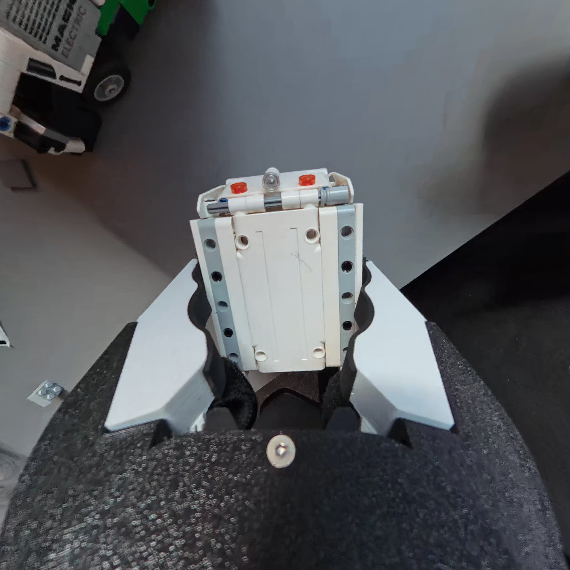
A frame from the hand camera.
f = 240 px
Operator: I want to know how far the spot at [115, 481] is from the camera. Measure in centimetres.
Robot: 4.7 cm
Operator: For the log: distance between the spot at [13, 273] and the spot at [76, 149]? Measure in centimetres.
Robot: 12.4 cm
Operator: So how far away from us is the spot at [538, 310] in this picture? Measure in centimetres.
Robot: 21.4 cm
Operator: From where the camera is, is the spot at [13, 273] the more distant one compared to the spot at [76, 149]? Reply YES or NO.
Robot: YES
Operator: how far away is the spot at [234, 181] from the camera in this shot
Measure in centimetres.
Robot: 12.5 cm
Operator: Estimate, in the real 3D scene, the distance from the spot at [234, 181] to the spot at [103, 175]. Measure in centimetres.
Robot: 10.1 cm
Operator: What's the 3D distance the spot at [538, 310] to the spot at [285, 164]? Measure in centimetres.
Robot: 25.5 cm
